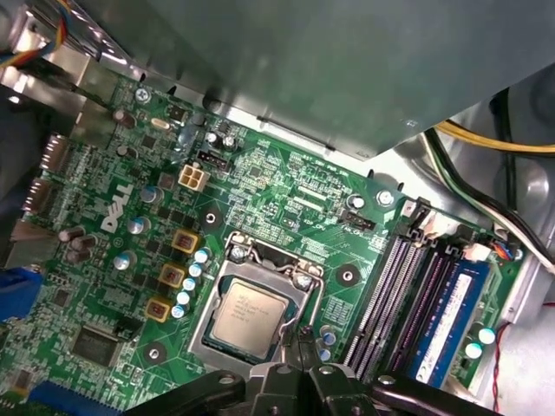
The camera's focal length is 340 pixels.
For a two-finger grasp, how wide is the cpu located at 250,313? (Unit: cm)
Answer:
3.1 cm
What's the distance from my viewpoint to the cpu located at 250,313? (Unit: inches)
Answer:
6.7 in
